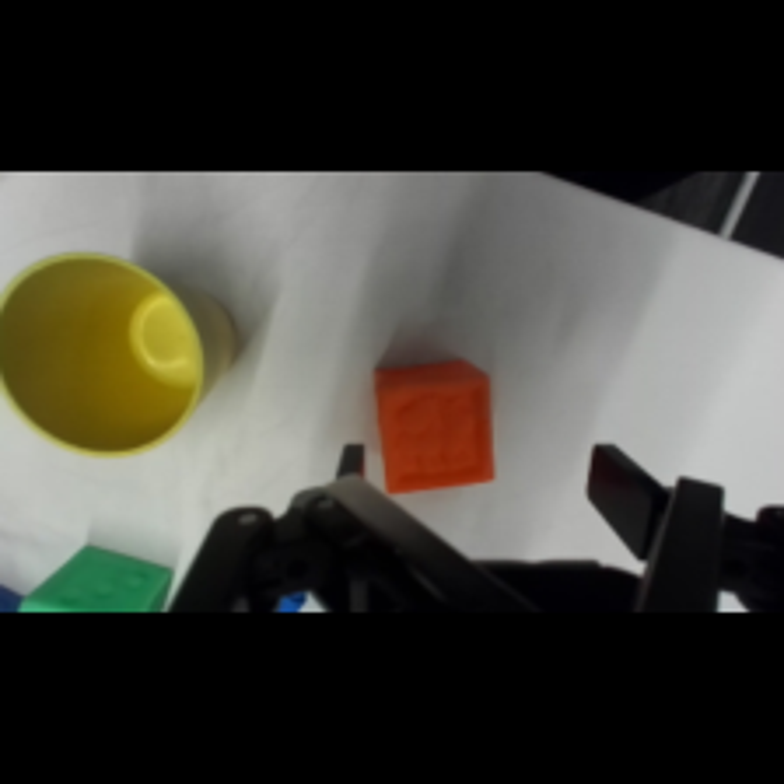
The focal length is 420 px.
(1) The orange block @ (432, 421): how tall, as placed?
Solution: 5 centimetres.
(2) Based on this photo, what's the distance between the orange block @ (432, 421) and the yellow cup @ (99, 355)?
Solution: 17 centimetres.
